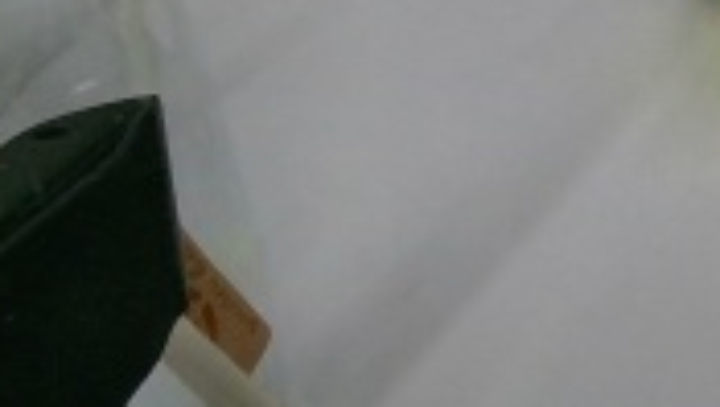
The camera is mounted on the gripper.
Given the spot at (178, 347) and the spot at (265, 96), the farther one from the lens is the spot at (265, 96).
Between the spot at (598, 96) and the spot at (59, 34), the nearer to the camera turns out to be the spot at (598, 96).
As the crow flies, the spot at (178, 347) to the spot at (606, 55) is 13.6cm.
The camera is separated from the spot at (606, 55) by 22.7cm.
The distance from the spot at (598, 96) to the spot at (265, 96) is 9.0cm.
